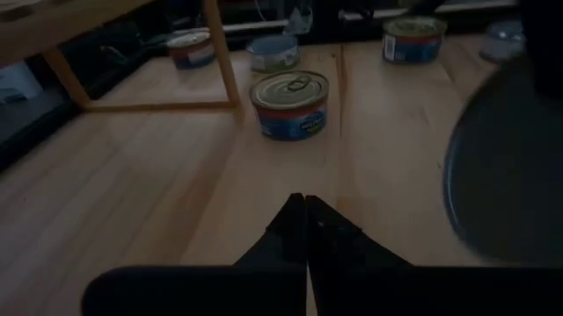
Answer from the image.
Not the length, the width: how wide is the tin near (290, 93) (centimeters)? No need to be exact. Probably around 7 cm.
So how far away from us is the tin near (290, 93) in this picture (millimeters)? Around 298 mm.
